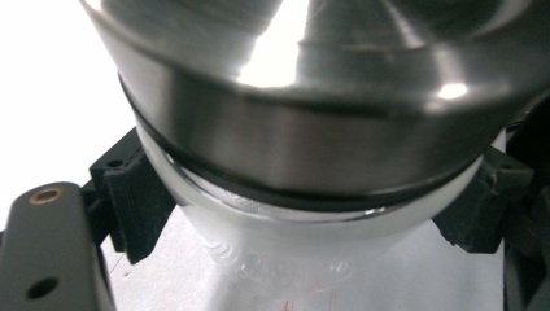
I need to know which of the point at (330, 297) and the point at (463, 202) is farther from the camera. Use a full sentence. Of the point at (330, 297) and the point at (463, 202), the more remote from the camera is the point at (330, 297).
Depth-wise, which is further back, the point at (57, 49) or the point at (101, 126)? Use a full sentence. Of the point at (57, 49) and the point at (101, 126), the more remote from the camera is the point at (57, 49).
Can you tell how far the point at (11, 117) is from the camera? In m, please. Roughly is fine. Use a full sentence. From where the picture was taken, the point at (11, 117) is about 0.20 m away.
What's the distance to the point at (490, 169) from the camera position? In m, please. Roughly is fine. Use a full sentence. The distance between the lens and the point at (490, 169) is 0.07 m.
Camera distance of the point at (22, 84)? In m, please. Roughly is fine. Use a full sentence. The camera sees the point at (22, 84) at a depth of 0.22 m.
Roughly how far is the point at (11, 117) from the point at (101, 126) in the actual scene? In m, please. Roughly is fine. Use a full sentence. The distance of the point at (11, 117) from the point at (101, 126) is about 0.06 m.
